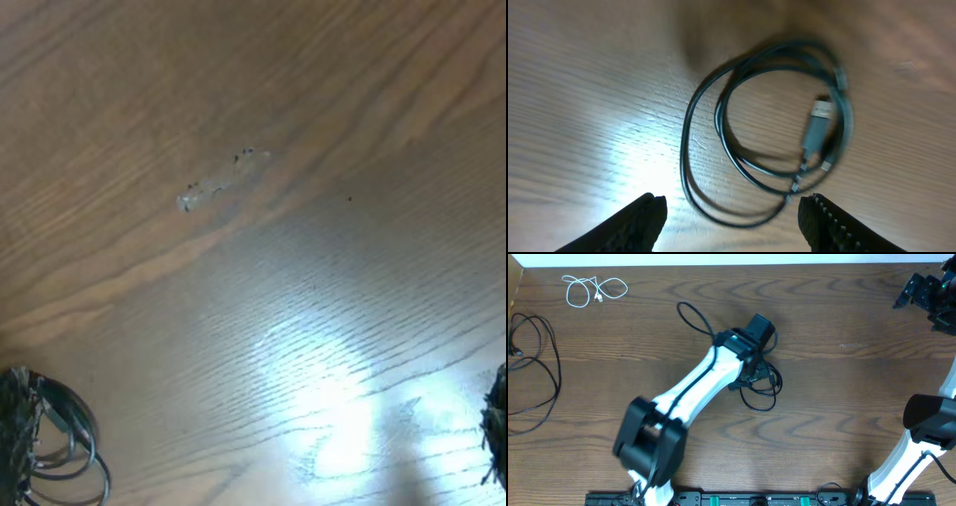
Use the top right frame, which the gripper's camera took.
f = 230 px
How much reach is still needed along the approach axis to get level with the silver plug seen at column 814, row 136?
about 84 millimetres

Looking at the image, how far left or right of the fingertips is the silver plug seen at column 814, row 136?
right 64 millimetres

